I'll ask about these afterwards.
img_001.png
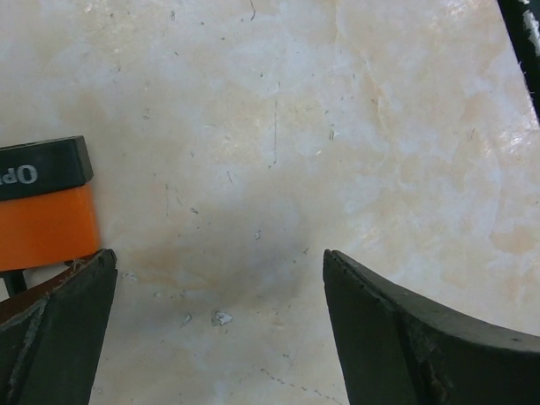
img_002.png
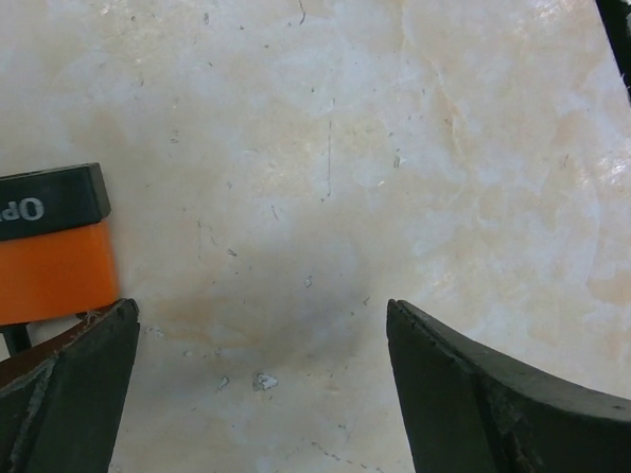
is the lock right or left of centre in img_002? left
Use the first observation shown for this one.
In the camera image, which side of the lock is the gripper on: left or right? right
